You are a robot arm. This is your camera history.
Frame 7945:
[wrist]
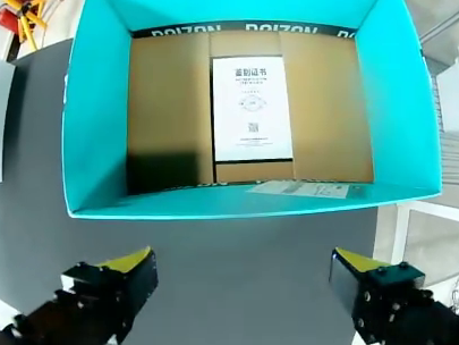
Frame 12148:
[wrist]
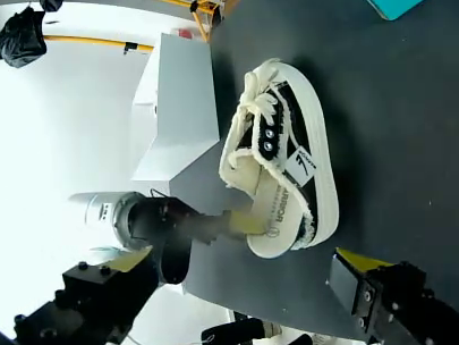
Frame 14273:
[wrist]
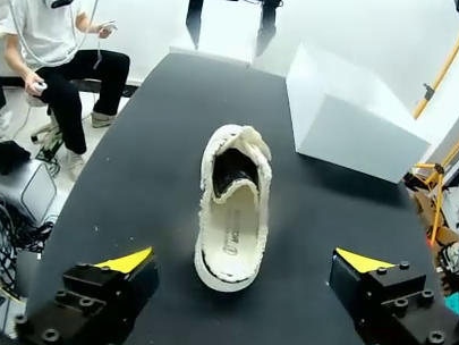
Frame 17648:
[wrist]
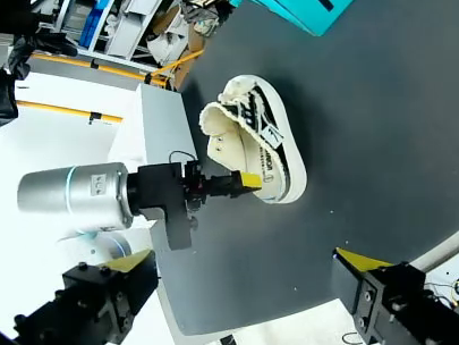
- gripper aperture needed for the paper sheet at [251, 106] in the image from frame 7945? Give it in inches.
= 4.4
